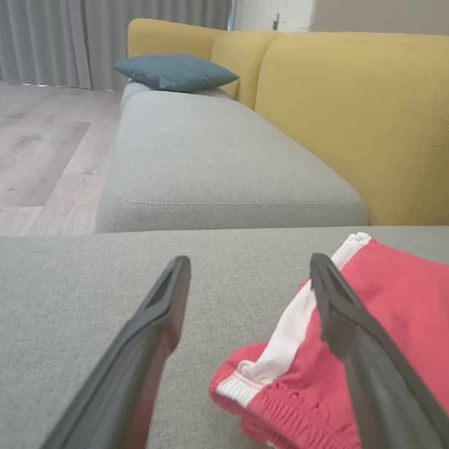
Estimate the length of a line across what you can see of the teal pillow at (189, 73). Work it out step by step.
Real span ≈ 66.5 cm
Opposite edges: (113, 66), (238, 78)
Span in the image = √((238 - 113)² + (78 - 66)²) = 126 px
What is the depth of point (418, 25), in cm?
96.7
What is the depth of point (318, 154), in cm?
94.3
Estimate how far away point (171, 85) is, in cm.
141.3
